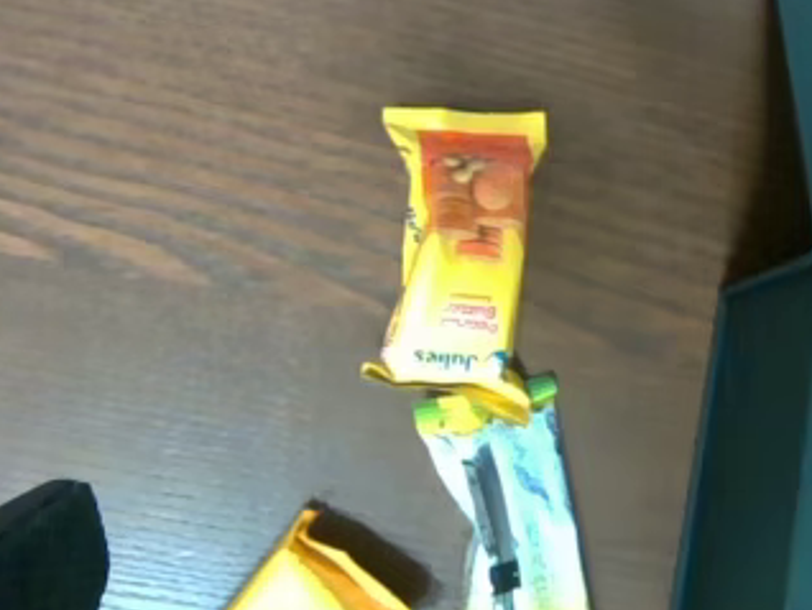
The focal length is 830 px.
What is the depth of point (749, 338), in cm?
30.9
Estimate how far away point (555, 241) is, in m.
0.344
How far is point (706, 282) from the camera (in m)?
0.348
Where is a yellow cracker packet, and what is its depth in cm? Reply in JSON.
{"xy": [468, 154], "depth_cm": 32.0}
